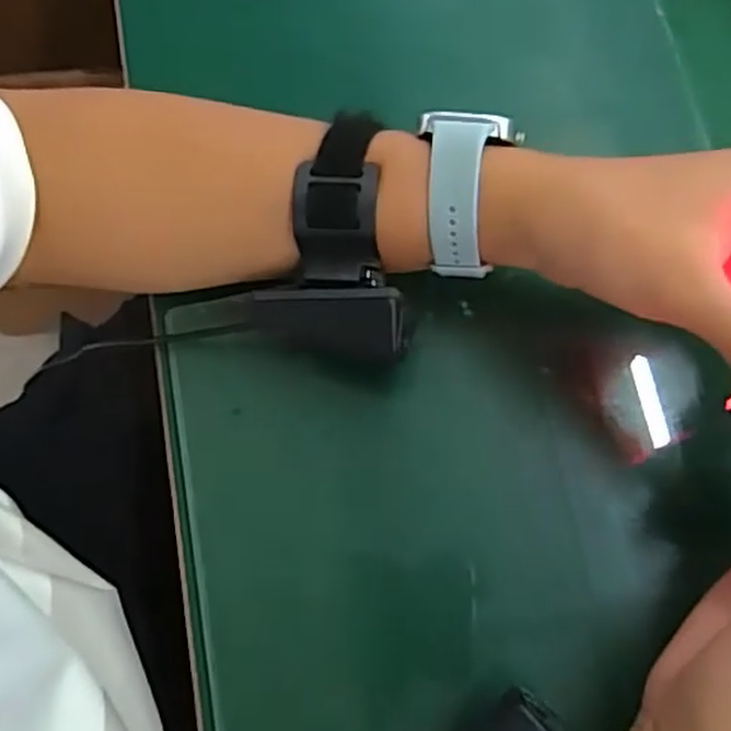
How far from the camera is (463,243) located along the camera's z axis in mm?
317

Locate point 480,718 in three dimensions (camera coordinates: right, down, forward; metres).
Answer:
(0.046, 0.135, 0.289)

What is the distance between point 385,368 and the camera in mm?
348

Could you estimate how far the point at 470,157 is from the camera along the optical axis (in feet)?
0.997

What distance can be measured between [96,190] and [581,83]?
280 millimetres

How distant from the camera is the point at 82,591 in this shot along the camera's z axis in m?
0.424

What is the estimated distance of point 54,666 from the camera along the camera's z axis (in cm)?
35.4

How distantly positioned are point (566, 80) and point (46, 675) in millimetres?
416

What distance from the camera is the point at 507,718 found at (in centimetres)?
28.1

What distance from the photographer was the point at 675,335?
0.370m

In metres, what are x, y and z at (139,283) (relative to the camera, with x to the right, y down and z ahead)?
(-0.105, -0.039, 0.372)

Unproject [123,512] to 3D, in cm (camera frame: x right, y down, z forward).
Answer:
(-15.8, 9.8, 51.9)

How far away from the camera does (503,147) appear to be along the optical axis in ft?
0.999

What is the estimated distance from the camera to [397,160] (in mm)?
314
